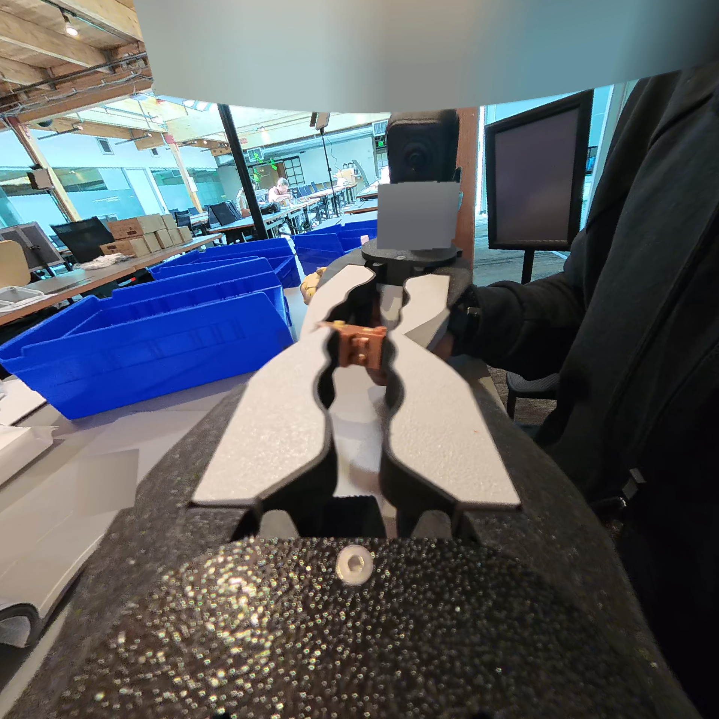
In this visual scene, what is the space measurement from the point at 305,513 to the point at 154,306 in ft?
1.82

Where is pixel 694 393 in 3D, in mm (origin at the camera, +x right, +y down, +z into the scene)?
(158, 16, 143)

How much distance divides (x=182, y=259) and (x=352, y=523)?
33.77 inches

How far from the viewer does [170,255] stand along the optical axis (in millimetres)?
2335

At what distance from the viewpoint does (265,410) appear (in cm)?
8.4

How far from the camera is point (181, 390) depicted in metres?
0.38

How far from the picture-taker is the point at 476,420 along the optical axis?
3.21 inches

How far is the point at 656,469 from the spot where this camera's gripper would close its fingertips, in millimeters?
173

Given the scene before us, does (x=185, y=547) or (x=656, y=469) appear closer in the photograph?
(x=185, y=547)

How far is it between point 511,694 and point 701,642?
0.613ft

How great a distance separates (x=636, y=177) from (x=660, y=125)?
0.093ft

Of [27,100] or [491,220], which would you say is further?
[27,100]

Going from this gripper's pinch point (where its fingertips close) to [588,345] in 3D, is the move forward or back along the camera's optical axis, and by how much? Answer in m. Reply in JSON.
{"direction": "forward", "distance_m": 0.092}

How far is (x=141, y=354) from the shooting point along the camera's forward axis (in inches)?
13.49

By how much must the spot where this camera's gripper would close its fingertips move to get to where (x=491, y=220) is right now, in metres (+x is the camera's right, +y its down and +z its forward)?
(0.386, -0.395, 0.735)

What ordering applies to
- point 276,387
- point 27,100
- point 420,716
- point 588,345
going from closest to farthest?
1. point 420,716
2. point 276,387
3. point 588,345
4. point 27,100

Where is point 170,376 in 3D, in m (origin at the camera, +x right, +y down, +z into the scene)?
(-0.230, 0.021, 0.368)

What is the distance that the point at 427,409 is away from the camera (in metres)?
0.09

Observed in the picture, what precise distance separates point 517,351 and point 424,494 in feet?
0.96

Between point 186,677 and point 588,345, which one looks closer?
point 186,677

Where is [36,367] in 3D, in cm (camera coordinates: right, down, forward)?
(-34.2, 0.9, 32.0)

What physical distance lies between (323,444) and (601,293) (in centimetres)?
25.5

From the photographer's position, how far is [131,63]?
4.37 m

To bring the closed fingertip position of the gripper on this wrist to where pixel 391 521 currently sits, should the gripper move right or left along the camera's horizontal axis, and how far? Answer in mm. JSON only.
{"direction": "right", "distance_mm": 22}

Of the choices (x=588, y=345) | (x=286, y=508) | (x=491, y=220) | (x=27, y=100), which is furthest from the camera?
(x=27, y=100)

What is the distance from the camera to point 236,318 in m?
0.35

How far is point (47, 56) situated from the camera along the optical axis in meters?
4.13
